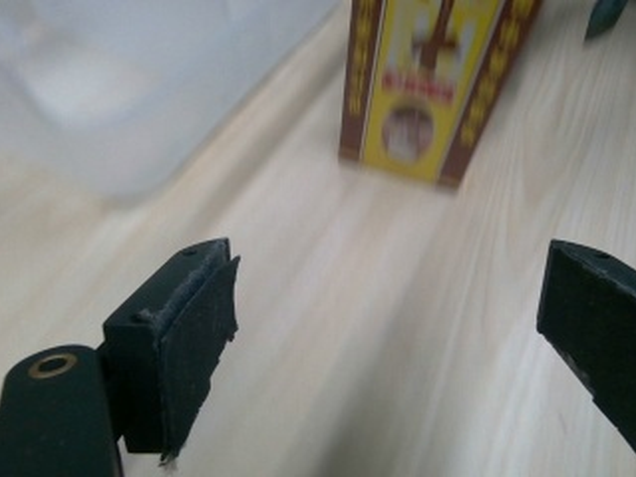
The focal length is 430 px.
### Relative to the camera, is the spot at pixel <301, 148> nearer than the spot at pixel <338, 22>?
Yes.

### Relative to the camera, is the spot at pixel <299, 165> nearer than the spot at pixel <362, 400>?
No.

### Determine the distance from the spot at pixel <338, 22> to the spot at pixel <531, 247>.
18.7 cm.

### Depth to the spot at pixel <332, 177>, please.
20.4 cm.

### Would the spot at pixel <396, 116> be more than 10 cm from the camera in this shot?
Yes.

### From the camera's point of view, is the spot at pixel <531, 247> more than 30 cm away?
No.

